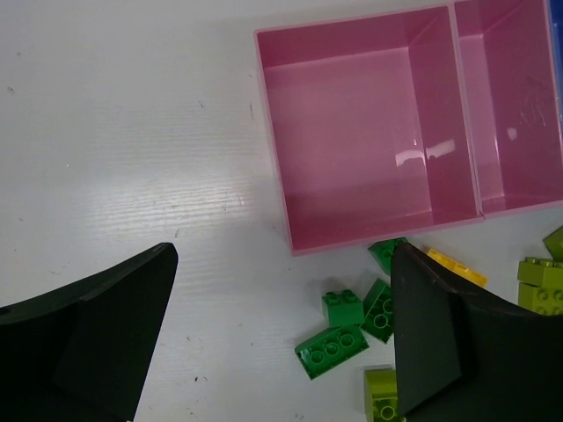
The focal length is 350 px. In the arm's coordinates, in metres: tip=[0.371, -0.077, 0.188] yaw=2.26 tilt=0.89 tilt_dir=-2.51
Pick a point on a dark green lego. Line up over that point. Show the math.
Dark green lego: pixel (343, 309)
Going straight down, the gripper lands at: (262, 233)
Gap right in the picture ≈ 0.070 m
Gap up in the picture ≈ -0.064 m
Picture right, in the arm's axes = (cos(yaw), sin(yaw)) = (cos(2.26), sin(2.26)) = (-0.636, 0.772)
Picture up, in the arm's axes = (-sin(yaw), cos(yaw)) = (-0.772, -0.636)
Move = gap right × picture right + gap up × picture up = 0.070 × (-0.636, 0.772) + (-0.064) × (-0.772, -0.636) = (0.005, 0.095) m
Goal = tip + move = (0.371, -0.077) + (0.005, 0.095) = (0.376, 0.018) m
Distance to move = √(0.005² + 0.095²) = 0.095 m
Lined up to begin with (within 0.02 m)? 0.095 ≥ 0.02, so no
